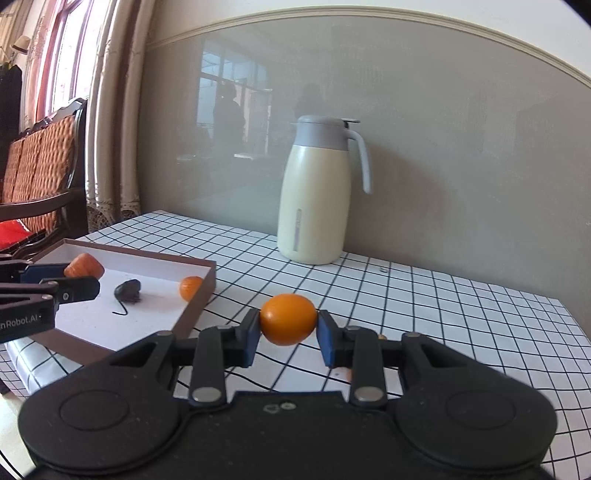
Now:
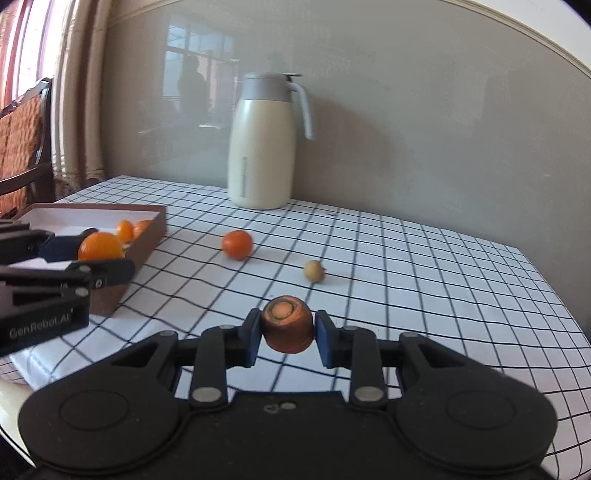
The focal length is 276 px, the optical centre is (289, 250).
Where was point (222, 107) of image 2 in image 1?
[270, 148]
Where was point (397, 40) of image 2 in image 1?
[452, 83]
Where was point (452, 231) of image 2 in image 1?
[499, 286]
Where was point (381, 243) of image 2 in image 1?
[436, 306]
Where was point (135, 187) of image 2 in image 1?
[174, 227]
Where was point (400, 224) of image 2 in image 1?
[451, 281]
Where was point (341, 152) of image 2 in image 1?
[394, 204]
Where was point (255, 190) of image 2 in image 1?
[308, 244]
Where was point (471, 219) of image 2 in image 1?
[518, 272]
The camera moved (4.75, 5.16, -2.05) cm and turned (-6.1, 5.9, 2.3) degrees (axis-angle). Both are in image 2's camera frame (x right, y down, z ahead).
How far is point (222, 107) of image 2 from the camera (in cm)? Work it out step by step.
Match in image 1: (270, 148)
Lens distortion: too large to triangulate
Depth by eye ≈ 60.2 cm
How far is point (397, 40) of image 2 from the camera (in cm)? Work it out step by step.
Match in image 1: (452, 83)
Lens distortion: too large to triangulate
Depth by eye ≈ 43.1 cm
